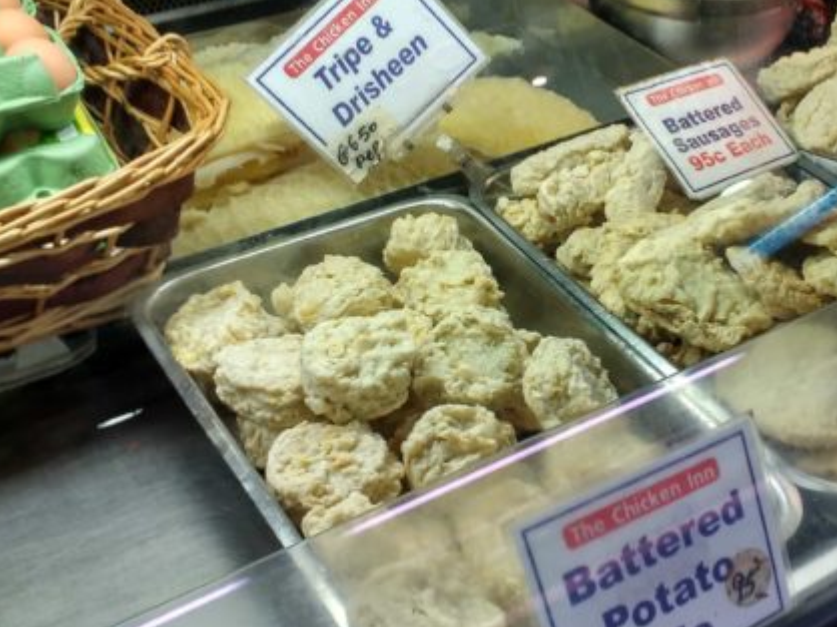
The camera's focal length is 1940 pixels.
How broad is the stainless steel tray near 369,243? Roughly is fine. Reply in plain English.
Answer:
The stainless steel tray near 369,243 has a width of 24 cm.
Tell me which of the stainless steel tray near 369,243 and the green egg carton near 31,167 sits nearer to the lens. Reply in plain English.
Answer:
Comparing how far the stainless steel tray near 369,243 and the green egg carton near 31,167 are from the camera, the nearer is the green egg carton.
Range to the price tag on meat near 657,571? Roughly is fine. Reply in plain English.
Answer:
Measured from the camera, the price tag on meat near 657,571 is 106 cm away.
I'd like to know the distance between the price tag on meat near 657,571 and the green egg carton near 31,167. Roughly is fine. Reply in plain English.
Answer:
distance from the price tag on meat near 657,571 to the green egg carton near 31,167 is roughly 47 cm
